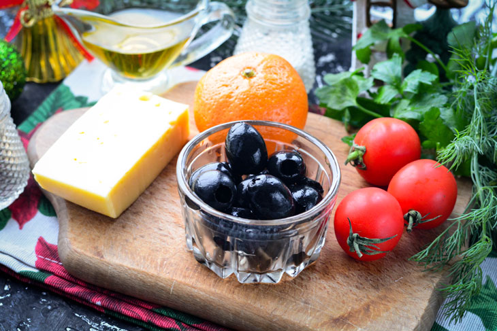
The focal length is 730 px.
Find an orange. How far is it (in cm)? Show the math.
Position in the image: (250, 92)
Endpoints: (195, 96), (305, 89)
Size in the image = sqrt((305 - 195)^2 + (96 - 89)^2) = 110 px
True size: about 6.3 cm
Depth = focal length * true size / size in the image = 730 * 6.3 / 110 = 41.8 cm
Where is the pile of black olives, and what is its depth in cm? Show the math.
Position in the image: (255, 179)
Endpoints: (198, 168), (322, 193)
Size in the image = sqrt((322 - 198)^2 + (193 - 168)^2) = 126 px
True size: about 6.2 cm
Depth = focal length * true size / size in the image = 730 * 6.2 / 126 = 35.9 cm
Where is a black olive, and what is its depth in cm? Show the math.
Position in the image: (214, 166)
Endpoints: (191, 174), (241, 176)
Size in the image = sqrt((241 - 191)^2 + (176 - 174)^2) = 50 px
True size: about 2.5 cm
Depth = focal length * true size / size in the image = 730 * 2.5 / 50 = 36.5 cm
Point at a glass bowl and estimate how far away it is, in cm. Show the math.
Position in the image: (257, 236)
Endpoints: (199, 262), (327, 147)
Size in the image = sqrt((327 - 199)^2 + (262 - 147)^2) = 172 px
True size: about 8.6 cm
Depth = focal length * true size / size in the image = 730 * 8.6 / 172 = 36.5 cm
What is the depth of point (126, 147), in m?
0.409
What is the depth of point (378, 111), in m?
0.455
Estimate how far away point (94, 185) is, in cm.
38.9
